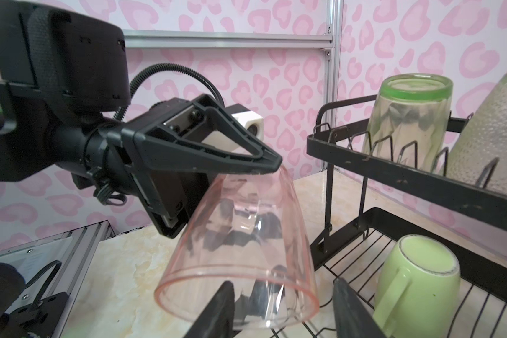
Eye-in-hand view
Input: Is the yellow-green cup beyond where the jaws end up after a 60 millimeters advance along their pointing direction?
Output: Yes
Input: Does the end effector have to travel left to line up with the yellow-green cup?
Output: No
